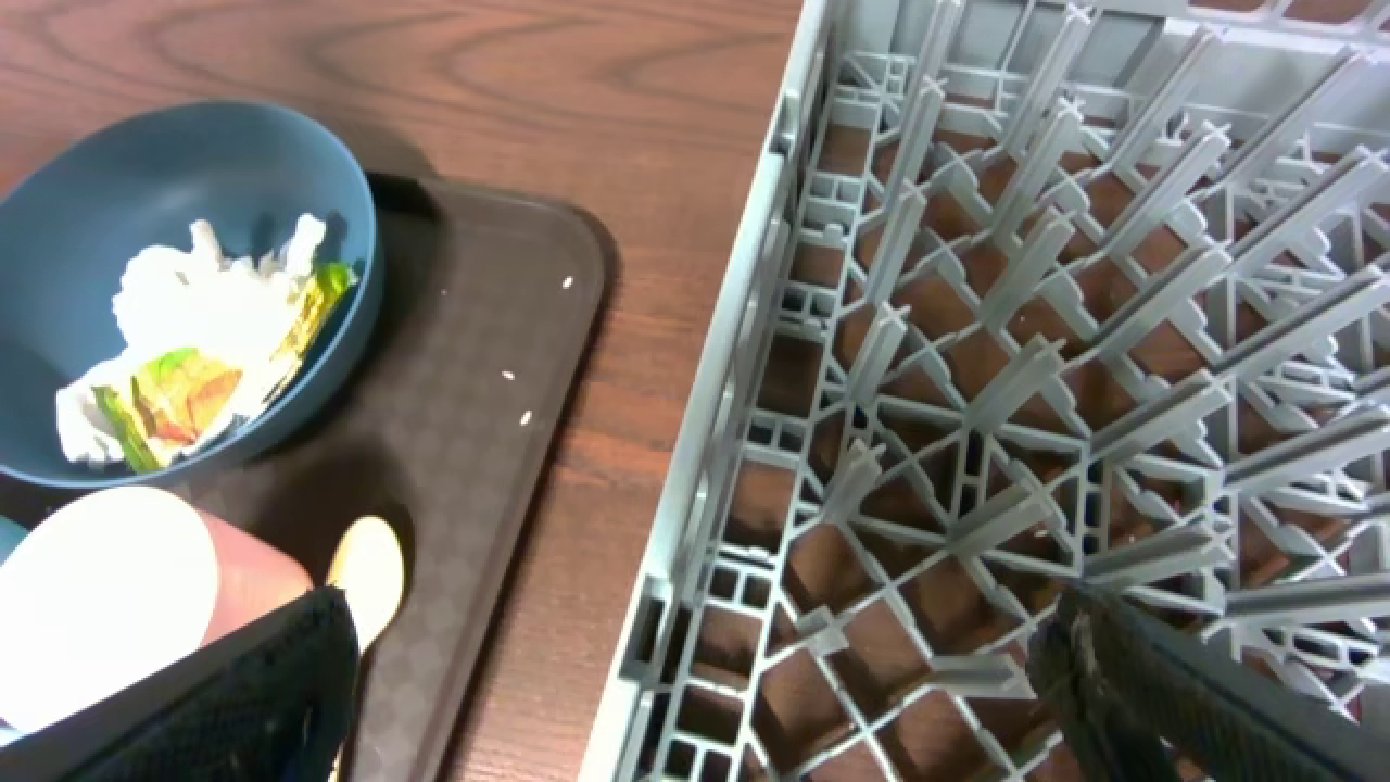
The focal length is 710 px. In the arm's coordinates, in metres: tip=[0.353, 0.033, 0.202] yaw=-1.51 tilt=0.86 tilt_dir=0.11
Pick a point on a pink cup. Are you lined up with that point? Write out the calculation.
Pink cup: at (137, 576)
Where the gripper would land if lowered straight down: (721, 686)
Gap right in the image ~ -0.187 m
Gap up in the image ~ 0.030 m
Image right, in the arm's axes = (cos(yaw), sin(yaw)) = (cos(-1.51), sin(-1.51)) = (0.061, -0.998)
Image up, in the arm's axes = (-sin(yaw), cos(yaw)) = (0.998, 0.061)
Move = gap right * image right + gap up * image up = -0.187 * (0.061, -0.998) + 0.030 * (0.998, 0.061) = (0.019, 0.188) m
Target = tip + move = (0.353, 0.033) + (0.019, 0.188) = (0.372, 0.221) m
Length of the move = sqrt(0.019**2 + 0.188**2) = 0.189 m
Lined up (within 0.02 m)? 0.189 >= 0.02, so no
